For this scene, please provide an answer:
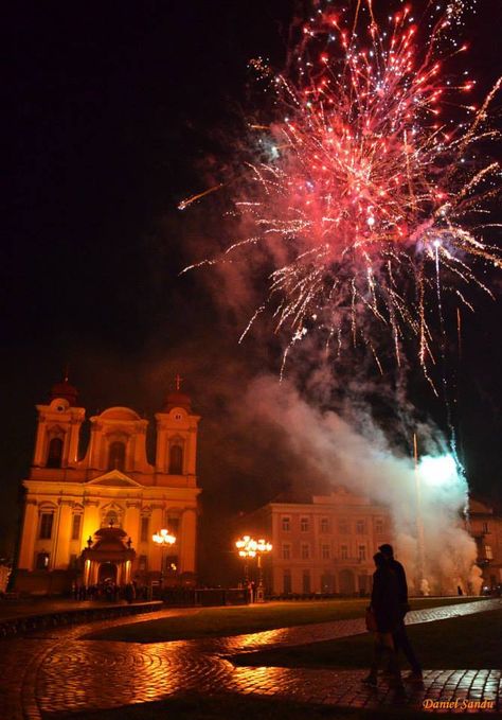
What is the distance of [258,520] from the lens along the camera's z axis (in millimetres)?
59219

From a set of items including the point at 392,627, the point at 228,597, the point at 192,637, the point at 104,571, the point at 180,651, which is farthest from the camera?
the point at 104,571

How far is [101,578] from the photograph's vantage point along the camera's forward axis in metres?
45.6

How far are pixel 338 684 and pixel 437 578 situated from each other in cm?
4858

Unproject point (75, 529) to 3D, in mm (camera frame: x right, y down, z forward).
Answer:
(-13709, 13254, 50375)

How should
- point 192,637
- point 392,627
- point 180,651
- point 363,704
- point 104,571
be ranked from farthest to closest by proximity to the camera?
point 104,571, point 192,637, point 180,651, point 392,627, point 363,704

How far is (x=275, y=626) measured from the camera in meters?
16.9

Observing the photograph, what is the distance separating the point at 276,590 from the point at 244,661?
43.7 metres

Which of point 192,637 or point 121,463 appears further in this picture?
point 121,463

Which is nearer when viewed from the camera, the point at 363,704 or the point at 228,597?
the point at 363,704

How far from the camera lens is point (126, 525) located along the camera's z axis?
51281 millimetres

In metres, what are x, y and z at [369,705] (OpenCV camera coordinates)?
(1.19, 3.49, 6.51)

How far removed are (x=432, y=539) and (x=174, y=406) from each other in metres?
24.3

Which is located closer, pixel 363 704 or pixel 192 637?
pixel 363 704

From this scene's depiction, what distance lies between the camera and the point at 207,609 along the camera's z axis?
28875 mm

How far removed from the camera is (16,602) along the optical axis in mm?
31422

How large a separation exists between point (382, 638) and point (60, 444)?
48.7m

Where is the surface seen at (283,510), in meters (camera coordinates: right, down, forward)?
(2.75, 12.82, 54.91)

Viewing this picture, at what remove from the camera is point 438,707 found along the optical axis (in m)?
6.40

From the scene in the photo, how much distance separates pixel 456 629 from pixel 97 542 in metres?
35.6

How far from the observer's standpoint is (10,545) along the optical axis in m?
61.4

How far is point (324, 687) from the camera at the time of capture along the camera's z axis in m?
7.55

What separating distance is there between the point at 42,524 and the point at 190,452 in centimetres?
1304
